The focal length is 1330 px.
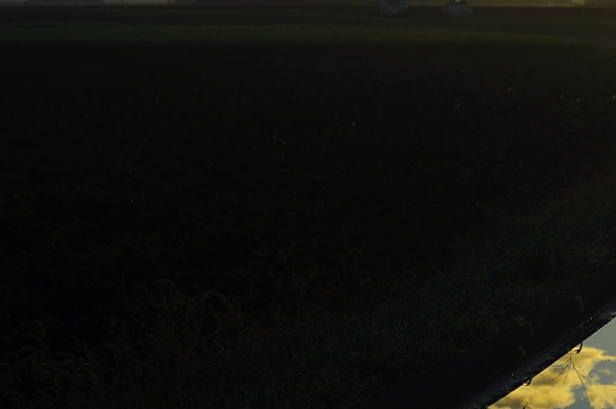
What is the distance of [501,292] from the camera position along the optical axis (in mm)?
10171

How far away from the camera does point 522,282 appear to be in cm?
1065

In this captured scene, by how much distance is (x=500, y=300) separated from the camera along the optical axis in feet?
32.6

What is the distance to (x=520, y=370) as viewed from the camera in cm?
885

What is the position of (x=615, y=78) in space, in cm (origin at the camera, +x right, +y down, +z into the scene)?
(870, -360, 3743)

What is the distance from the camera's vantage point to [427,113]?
2721cm

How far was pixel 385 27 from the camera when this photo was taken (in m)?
74.9

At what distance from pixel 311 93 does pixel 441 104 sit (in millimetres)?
3616

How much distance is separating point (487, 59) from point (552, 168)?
26.3 m

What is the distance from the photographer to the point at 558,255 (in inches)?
446

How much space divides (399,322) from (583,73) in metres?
30.6

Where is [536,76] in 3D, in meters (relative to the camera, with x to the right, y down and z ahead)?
(6.38, -3.57, 37.07)

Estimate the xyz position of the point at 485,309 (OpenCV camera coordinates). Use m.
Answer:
(1.30, 0.76, 9.67)

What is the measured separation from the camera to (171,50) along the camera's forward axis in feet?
161

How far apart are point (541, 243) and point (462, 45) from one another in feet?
139

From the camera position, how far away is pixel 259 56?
1823 inches
